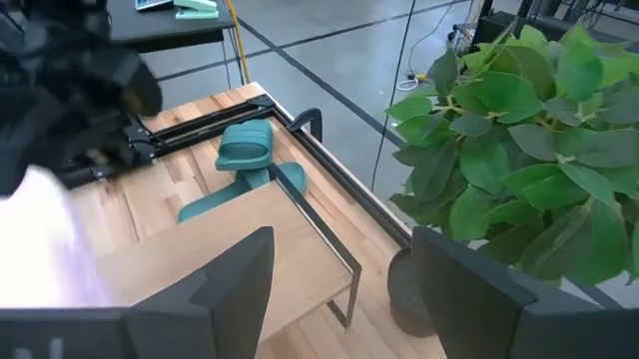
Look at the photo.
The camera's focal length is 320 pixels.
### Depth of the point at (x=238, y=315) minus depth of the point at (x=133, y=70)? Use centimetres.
-20.4 cm.

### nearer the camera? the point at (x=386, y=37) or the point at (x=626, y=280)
The point at (x=626, y=280) is nearer.

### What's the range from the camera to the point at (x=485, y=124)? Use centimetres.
About 19.6 cm.

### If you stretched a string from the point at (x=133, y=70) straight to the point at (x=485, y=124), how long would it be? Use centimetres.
It comes to 27.6 cm.

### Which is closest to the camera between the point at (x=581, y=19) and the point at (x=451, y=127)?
The closer one is the point at (x=451, y=127).

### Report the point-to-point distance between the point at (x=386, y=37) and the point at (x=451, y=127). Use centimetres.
It comes to 386.5 cm.

